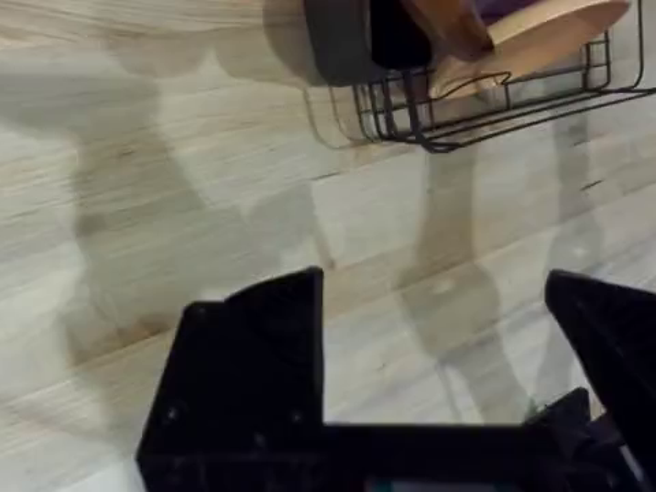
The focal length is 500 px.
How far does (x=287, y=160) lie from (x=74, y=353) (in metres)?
0.233

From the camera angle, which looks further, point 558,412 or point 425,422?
point 558,412

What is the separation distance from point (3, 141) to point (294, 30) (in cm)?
24.6

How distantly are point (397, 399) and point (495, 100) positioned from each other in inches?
13.72

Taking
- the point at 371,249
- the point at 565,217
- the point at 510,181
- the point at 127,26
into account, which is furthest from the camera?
the point at 565,217

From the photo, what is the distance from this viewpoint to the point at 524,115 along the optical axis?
22.91 inches

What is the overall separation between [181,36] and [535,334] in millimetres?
531

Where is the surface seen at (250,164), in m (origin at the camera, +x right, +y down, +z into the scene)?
(-0.067, -0.070, 0.430)

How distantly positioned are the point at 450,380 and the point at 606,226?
0.321 meters

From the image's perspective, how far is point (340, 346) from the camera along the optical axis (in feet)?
1.622

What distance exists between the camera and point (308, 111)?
0.451 meters

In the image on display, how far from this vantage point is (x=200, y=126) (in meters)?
0.406

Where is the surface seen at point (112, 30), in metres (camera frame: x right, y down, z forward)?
(-0.159, -0.159, 0.368)

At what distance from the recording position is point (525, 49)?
0.499 meters

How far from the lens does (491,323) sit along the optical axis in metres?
0.596

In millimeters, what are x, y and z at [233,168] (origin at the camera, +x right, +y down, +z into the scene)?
(-81, -66, 423)

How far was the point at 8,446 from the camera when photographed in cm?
36.2

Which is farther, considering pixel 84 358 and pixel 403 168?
pixel 403 168

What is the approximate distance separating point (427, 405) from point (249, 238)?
28.7cm

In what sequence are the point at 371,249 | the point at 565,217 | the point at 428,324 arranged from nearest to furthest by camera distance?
1. the point at 371,249
2. the point at 428,324
3. the point at 565,217

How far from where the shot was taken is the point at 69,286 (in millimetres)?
371

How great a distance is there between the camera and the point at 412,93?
0.390 meters
